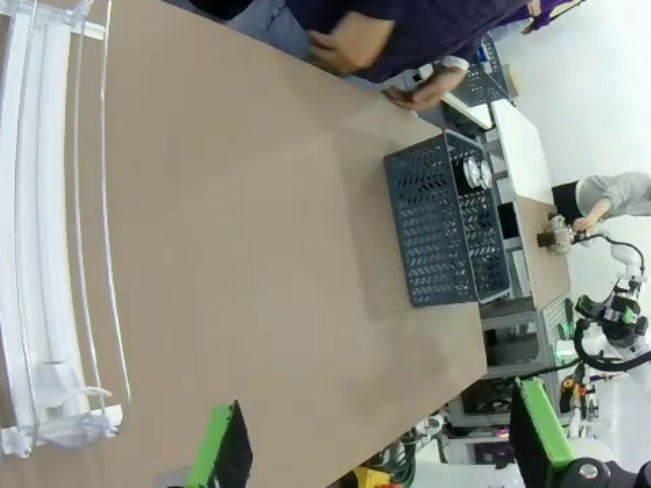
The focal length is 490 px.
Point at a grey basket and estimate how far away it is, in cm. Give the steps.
Location: (449, 233)
Edge pixels: (431, 139), (462, 302)
Apparent size = √((462 − 431)² + (302 − 139)²) = 166 px
Physical size ≈ 27.8 cm
Distance = focal length × physical size ÷ apparent size = 490 × 27.8 ÷ 166 = 82.1 cm
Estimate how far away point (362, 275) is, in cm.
74.0
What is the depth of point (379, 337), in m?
0.753
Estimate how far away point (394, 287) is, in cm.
82.0
